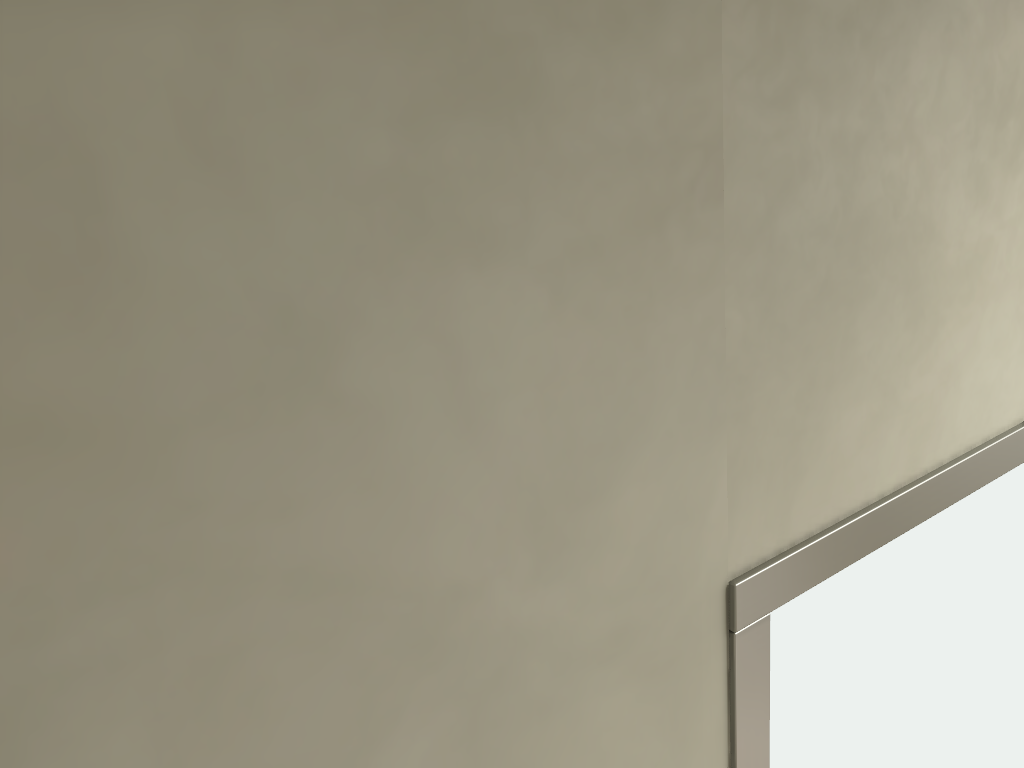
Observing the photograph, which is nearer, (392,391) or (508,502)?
(392,391)

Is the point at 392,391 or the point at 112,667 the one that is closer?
the point at 112,667

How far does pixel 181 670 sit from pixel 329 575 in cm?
7.8

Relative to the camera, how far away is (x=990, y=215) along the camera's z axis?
740mm

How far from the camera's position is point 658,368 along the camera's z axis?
55.1 cm

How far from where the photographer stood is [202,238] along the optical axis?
1.235 feet

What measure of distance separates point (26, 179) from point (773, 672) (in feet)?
2.135

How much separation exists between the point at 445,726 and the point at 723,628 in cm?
23.1

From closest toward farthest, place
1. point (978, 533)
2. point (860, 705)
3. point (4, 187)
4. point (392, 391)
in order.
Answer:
point (4, 187) → point (392, 391) → point (860, 705) → point (978, 533)

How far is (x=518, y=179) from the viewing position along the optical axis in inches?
18.20

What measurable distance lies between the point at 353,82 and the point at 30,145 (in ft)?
0.437

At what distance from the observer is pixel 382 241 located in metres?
0.425

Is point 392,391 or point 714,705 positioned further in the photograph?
point 714,705

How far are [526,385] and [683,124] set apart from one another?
0.576 ft

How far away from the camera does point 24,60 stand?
32.6 centimetres

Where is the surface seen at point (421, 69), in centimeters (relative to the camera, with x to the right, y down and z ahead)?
(-4.1, -14.4, 41.8)

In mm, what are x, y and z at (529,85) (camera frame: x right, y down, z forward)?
(9, -148, 454)

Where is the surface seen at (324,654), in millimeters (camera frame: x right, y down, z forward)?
(-93, 134, 455)

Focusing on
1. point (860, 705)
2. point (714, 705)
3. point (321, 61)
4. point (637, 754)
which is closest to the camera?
point (321, 61)

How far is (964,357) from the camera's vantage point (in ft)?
2.507

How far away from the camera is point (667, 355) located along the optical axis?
21.79 inches

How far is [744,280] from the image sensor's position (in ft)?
1.903

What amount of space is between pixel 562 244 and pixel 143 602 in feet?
0.878
